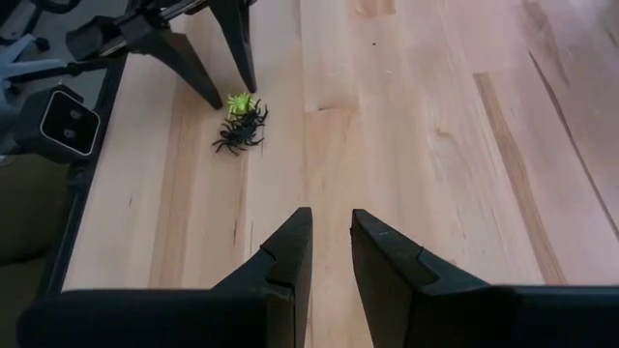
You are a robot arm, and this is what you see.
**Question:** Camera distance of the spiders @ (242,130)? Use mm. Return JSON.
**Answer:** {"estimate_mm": 254}

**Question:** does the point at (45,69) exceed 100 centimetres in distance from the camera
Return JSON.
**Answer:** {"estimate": true}

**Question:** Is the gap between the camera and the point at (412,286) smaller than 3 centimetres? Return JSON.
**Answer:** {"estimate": false}

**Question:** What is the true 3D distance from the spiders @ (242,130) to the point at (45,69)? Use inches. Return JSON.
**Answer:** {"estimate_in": 81.6}

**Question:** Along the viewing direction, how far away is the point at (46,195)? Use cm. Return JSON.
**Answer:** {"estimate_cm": 26.9}

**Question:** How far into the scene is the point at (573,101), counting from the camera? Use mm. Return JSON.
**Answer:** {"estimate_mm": 213}

